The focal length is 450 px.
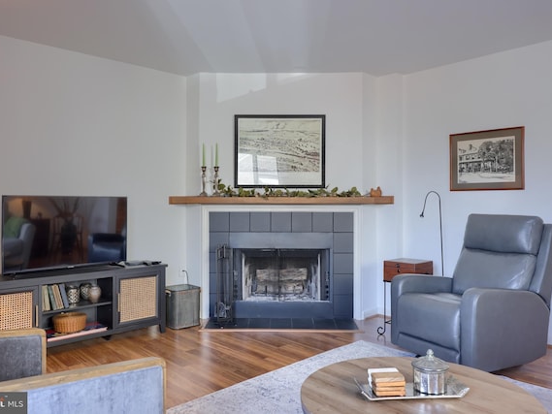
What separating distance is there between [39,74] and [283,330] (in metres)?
3.06

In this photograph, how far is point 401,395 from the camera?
178 cm

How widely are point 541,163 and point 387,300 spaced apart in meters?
1.94

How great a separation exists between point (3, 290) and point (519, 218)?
3722 mm

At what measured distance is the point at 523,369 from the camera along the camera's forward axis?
311cm

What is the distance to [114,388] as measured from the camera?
1.31 m

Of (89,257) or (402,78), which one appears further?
(402,78)

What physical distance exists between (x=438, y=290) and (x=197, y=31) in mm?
2748

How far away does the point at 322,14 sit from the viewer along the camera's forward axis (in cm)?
315

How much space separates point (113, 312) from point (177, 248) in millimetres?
1120

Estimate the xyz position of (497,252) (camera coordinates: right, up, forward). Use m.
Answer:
(1.67, -0.34, 3.39)

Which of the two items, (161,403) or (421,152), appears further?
(421,152)

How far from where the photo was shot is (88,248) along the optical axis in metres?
3.72

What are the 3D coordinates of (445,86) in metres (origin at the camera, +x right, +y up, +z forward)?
(1.68, 1.19, 4.43)

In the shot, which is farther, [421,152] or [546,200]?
[421,152]

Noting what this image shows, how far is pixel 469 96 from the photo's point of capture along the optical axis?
4249 millimetres

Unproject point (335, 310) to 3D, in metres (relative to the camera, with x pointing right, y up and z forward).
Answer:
(0.59, -1.03, 4.44)

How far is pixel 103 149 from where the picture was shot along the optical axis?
4.14 m

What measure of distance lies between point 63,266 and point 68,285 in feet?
0.65

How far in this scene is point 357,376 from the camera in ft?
6.55

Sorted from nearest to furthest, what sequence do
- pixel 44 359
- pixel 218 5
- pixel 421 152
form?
pixel 44 359 < pixel 218 5 < pixel 421 152

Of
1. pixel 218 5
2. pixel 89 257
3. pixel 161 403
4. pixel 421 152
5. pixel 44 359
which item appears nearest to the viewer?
pixel 161 403

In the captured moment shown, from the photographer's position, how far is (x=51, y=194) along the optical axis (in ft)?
12.4
